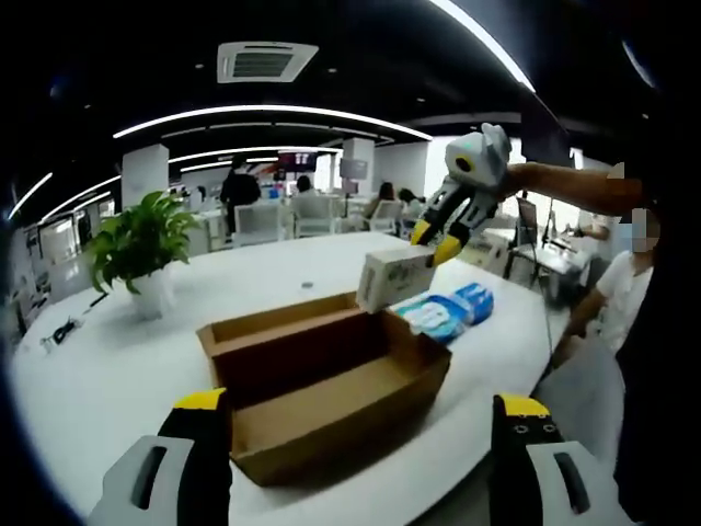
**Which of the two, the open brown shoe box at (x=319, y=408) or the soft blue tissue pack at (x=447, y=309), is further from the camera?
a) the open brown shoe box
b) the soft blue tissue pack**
b)

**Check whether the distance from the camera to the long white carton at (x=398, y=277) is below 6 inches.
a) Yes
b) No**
b)

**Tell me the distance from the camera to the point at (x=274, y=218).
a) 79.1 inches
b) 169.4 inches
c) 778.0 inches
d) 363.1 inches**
a)

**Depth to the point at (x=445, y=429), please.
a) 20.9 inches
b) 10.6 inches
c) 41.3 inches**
b)

